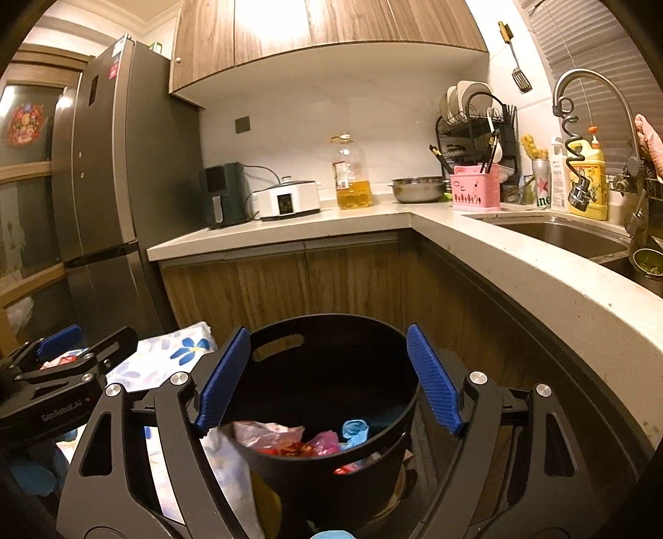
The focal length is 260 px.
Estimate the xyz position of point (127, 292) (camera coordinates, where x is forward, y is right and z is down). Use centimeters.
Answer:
(75.0, -78.1, 11.4)

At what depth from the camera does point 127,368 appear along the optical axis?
34.3cm

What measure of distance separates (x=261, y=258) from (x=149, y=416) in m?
0.77

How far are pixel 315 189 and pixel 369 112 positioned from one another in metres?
0.55

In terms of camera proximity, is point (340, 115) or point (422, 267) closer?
point (422, 267)

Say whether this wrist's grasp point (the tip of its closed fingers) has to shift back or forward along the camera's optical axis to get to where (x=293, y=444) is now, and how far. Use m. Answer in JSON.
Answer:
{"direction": "forward", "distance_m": 0.104}

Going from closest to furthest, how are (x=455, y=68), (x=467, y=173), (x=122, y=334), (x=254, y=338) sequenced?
1. (x=122, y=334)
2. (x=254, y=338)
3. (x=467, y=173)
4. (x=455, y=68)

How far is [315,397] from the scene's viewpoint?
37.1cm

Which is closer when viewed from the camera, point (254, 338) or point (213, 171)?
point (254, 338)

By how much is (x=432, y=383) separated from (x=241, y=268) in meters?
0.81

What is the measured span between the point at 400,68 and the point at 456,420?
1.46 m

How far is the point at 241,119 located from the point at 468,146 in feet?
4.05

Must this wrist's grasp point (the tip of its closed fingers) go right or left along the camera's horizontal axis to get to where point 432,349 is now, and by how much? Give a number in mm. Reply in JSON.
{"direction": "right", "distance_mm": 42}

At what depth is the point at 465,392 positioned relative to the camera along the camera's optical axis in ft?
0.23

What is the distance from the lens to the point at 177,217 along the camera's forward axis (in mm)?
1025

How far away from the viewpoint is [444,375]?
7.8 cm

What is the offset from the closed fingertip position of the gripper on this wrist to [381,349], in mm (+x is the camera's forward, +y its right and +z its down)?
(177, 67, 73)

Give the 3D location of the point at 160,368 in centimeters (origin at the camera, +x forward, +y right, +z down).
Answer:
(36.1, -31.0, 19.4)

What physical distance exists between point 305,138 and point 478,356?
1.23 m

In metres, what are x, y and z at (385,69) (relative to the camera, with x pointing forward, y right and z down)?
(1.015, 0.304, -1.024)

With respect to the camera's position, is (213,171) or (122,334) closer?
(122,334)

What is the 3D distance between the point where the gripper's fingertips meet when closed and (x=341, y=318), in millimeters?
212

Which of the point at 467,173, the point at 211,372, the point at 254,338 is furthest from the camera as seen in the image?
the point at 467,173

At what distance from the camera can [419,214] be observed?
626 mm

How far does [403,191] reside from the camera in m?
1.05

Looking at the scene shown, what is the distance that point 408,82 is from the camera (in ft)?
3.47

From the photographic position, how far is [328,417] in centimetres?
38.6
